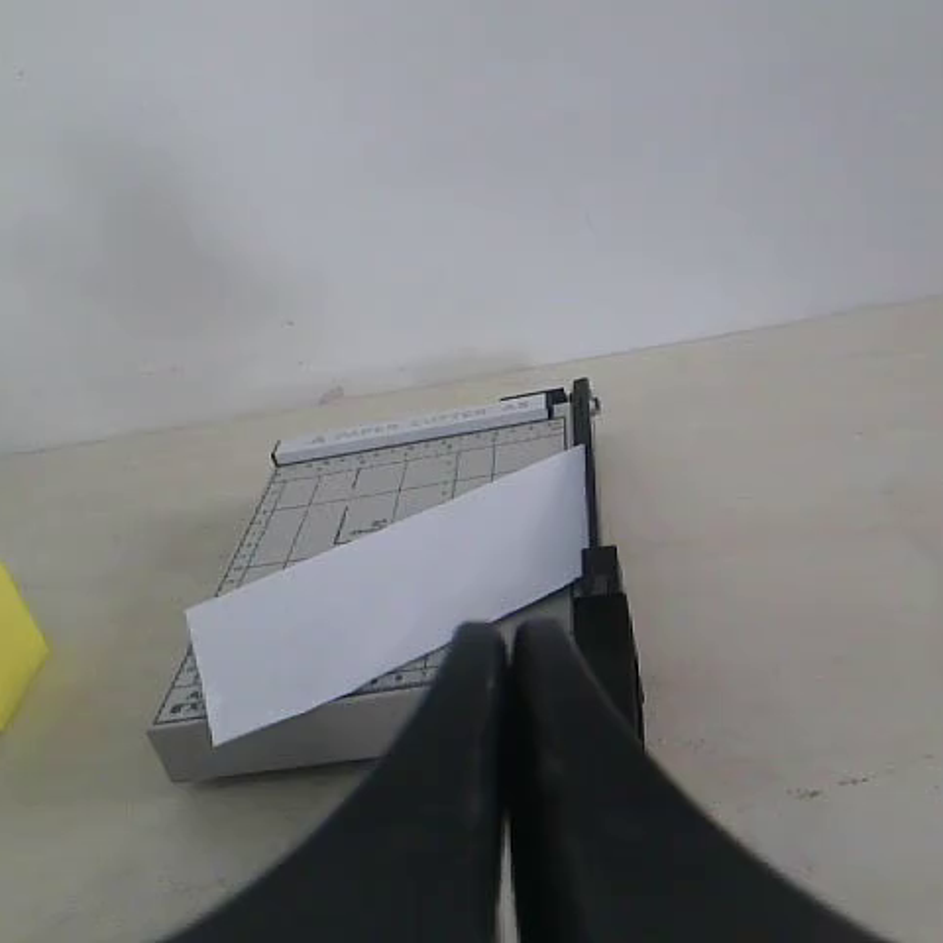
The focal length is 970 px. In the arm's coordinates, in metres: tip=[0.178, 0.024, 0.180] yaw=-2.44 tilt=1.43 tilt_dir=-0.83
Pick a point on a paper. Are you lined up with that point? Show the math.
Paper: at (389, 592)
Going straight down, the gripper lands: below the image
Gap right in the image: about -0.092 m
Gap up in the image: about 0.251 m
Image right, in the arm's axes = (cos(yaw), sin(yaw)) = (cos(-2.44), sin(-2.44)) = (-0.764, -0.645)
Image up, in the arm's axes = (-sin(yaw), cos(yaw)) = (0.645, -0.764)
Move = gap right * image right + gap up * image up = -0.092 * (-0.764, -0.645) + 0.251 * (0.645, -0.764) = (0.232, -0.132) m
Target = tip + move = (0.178, 0.024) + (0.232, -0.132) = (0.410, -0.108) m
Distance to move = sqrt(0.232^2 + (-0.132)^2) = 0.267 m
Lined up (within 0.02 m)? 0.267 >= 0.02, so no
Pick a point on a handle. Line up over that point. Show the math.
Handle: at (610, 633)
Going straight down, the gripper lands: below the image
Gap right in the image: about 0.003 m
Gap up in the image: about 0.183 m
Image right, in the arm's axes = (cos(yaw), sin(yaw)) = (cos(-2.44), sin(-2.44)) = (-0.764, -0.645)
Image up, in the arm's axes = (-sin(yaw), cos(yaw)) = (0.645, -0.764)
Move = gap right * image right + gap up * image up = 0.003 * (-0.764, -0.645) + 0.183 * (0.645, -0.764) = (0.116, -0.142) m
Target = tip + move = (0.178, 0.024) + (0.116, -0.142) = (0.294, -0.118) m
Distance to move = sqrt(0.116^2 + (-0.142)^2) = 0.183 m
Already lined up (within 0.02 m)? 0.183 >= 0.02, so no
